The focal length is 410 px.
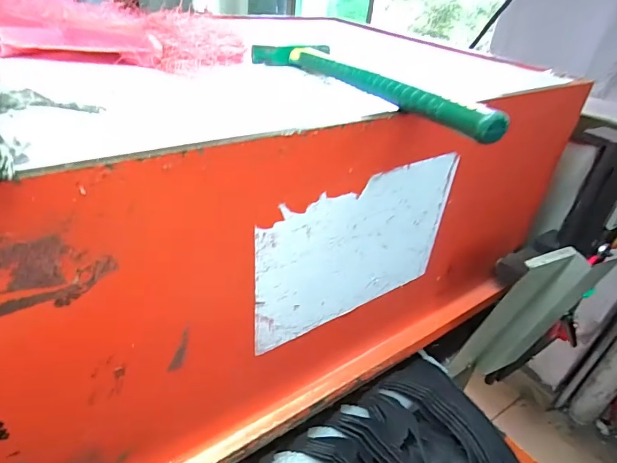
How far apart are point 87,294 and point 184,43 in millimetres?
273

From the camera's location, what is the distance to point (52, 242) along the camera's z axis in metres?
0.23

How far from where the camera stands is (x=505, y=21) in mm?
1584

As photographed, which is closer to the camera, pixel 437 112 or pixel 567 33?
pixel 437 112

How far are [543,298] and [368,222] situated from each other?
363 mm

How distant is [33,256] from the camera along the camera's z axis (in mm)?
229

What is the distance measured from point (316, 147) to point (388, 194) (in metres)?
0.12

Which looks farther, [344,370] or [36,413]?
[344,370]

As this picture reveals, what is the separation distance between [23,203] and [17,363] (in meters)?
0.12

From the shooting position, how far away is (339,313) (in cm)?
45.3

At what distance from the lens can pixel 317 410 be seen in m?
0.49

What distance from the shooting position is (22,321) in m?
0.25

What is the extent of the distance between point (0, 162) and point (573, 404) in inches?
86.31

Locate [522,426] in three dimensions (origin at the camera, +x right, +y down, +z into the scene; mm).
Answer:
(882, 802, 1680)

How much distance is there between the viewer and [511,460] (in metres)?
0.51

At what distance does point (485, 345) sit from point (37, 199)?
675 mm

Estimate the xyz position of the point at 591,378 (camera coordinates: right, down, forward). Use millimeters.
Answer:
(1174, 610, 1695)

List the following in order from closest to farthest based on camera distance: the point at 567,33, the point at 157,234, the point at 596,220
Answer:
the point at 157,234 → the point at 596,220 → the point at 567,33

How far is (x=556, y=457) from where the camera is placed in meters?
1.58

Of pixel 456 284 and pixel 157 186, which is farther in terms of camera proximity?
pixel 456 284

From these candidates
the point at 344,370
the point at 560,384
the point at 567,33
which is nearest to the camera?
the point at 344,370

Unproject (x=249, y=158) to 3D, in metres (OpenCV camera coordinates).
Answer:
(-0.040, -0.050, 0.280)

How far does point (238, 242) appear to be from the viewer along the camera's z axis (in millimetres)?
315
